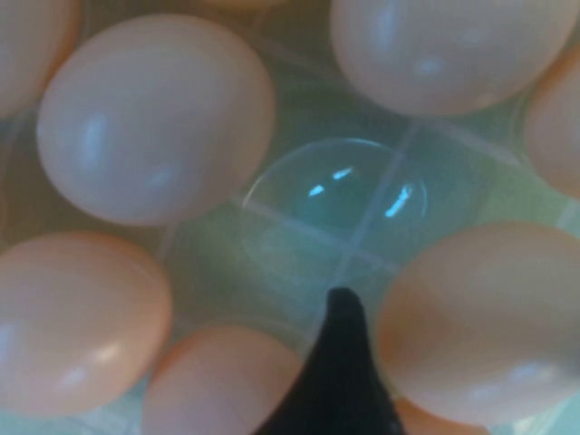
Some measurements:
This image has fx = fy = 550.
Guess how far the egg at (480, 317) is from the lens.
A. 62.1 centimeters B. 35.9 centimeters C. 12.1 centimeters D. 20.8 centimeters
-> C. 12.1 centimeters
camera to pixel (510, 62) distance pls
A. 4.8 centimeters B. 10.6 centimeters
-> B. 10.6 centimeters
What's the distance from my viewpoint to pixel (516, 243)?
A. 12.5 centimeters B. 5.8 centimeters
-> A. 12.5 centimeters
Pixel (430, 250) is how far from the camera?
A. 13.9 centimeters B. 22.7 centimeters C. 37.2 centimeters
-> A. 13.9 centimeters
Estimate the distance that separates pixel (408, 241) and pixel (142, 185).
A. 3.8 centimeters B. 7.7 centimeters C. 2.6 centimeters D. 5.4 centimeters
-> B. 7.7 centimeters
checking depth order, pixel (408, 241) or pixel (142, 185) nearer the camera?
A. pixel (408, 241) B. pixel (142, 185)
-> B. pixel (142, 185)
